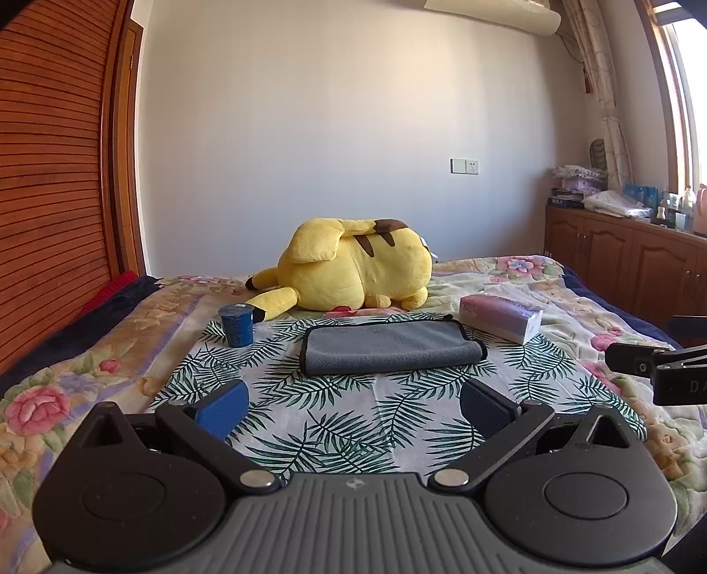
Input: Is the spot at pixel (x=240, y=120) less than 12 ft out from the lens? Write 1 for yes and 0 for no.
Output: 1
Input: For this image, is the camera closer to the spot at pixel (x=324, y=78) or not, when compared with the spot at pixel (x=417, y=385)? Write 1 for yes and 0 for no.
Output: 0
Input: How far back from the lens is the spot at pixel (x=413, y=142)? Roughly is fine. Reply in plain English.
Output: The z-distance from the camera to the spot at pixel (x=413, y=142) is 5 ft.
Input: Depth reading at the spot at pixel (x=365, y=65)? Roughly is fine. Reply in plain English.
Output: The scene depth at the spot at pixel (x=365, y=65) is 5 ft.
